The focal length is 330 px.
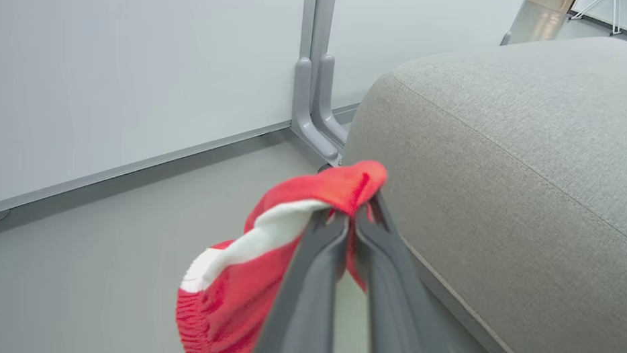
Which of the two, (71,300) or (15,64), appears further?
(71,300)

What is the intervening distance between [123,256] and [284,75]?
1.515 feet

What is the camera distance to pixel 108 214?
63.7cm

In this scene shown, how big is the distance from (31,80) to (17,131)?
0.275ft

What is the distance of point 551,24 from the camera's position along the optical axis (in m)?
2.644

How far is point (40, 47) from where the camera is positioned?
0.452 m

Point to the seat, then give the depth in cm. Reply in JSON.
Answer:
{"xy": [582, 169], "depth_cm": 34.1}

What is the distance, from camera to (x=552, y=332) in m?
0.352

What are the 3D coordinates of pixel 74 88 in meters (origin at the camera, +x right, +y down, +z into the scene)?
(-0.355, -0.132, 0.506)

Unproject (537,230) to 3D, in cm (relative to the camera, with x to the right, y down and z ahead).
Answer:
(24.8, 6.1, 34.5)

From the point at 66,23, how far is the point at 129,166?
26.5cm

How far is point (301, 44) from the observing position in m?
0.698

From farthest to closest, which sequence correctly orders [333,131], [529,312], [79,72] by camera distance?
[333,131], [79,72], [529,312]

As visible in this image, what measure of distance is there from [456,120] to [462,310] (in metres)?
0.277

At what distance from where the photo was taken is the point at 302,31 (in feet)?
2.246

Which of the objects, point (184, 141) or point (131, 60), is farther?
point (184, 141)

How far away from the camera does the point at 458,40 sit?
3.429 feet

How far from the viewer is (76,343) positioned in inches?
18.60
